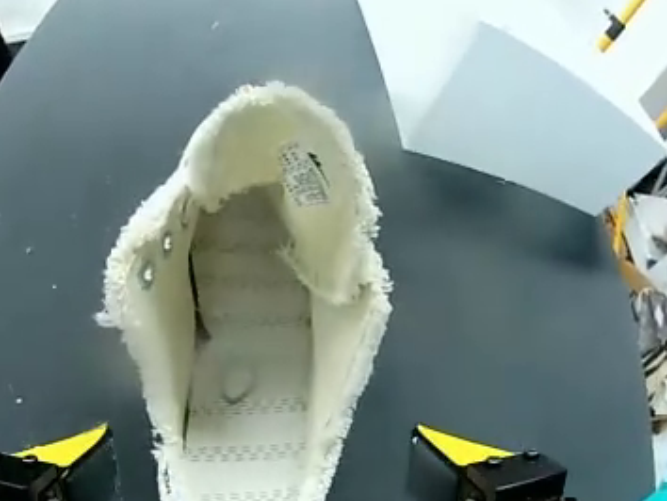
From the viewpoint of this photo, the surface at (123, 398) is 175 mm away.
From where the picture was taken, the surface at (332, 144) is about 127 mm away.
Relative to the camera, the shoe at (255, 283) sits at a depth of 226 mm.
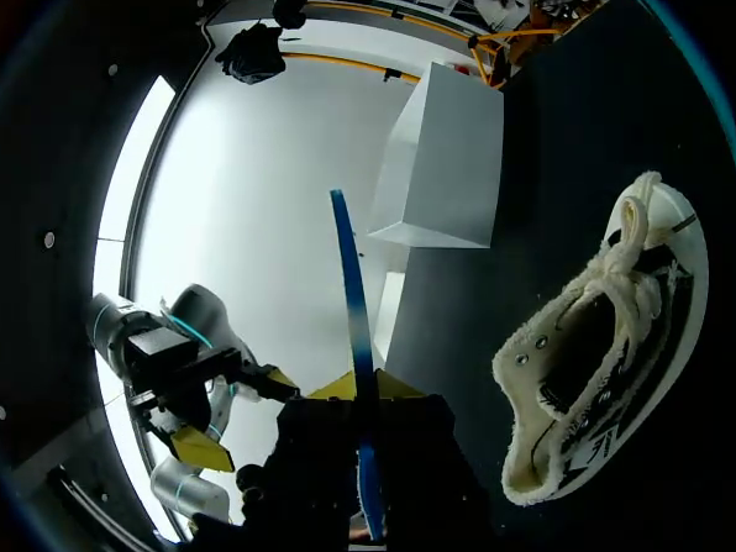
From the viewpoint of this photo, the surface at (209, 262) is 1473 mm away.
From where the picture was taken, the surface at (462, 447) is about 290 mm away.
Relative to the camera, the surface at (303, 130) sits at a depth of 1499 mm.
